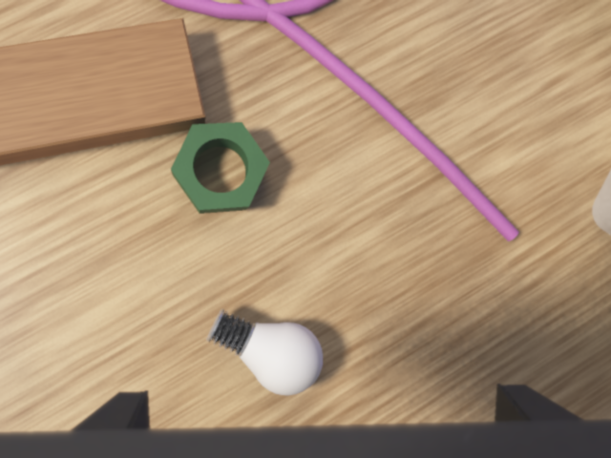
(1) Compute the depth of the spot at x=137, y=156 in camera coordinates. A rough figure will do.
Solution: about 0.26 m
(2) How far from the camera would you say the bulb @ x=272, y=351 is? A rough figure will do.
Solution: about 0.24 m
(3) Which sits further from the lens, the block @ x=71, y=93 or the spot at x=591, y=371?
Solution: the spot at x=591, y=371
